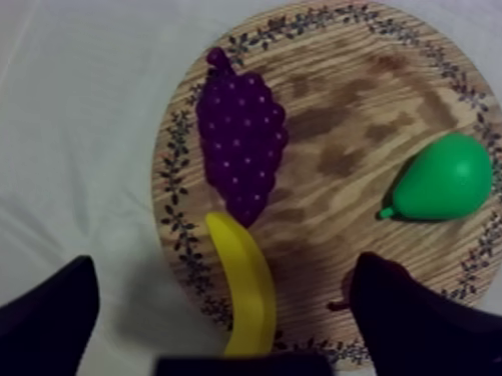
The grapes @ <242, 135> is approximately 66 millimetres in width.
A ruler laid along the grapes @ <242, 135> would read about 119 millimetres.
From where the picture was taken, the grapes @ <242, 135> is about 280 millimetres away.
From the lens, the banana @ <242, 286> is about 284 millimetres away.
